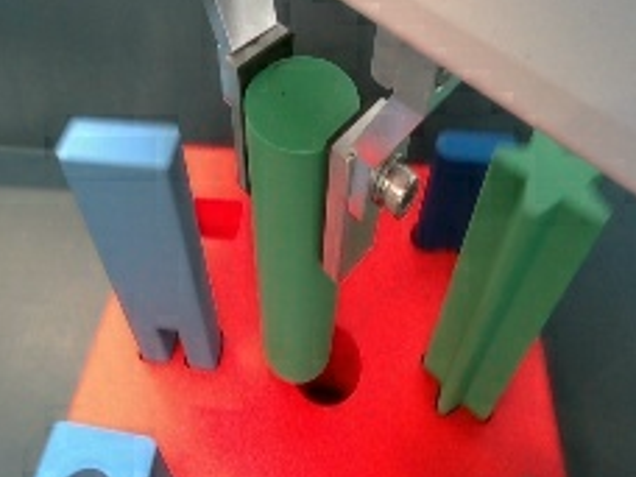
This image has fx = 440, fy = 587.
### If I'm looking into the lens and want the tall blue block at column 126, row 179 moved next to the small blue block at column 461, row 160, do I move it to my right or left?
Left

### Dragging both straight at the camera, does the small blue block at column 461, row 160 reach it before the green star-topped post at column 542, row 210?
No

### Turning the picture 90 degrees clockwise into portrait, which half would hold the small blue block at column 461, row 160, the top or bottom?
Bottom

### With two side-by-side cameras at this spot, which would have the bigger pixel offset between views: the small blue block at column 461, row 160 or the green star-topped post at column 542, row 210?
The green star-topped post

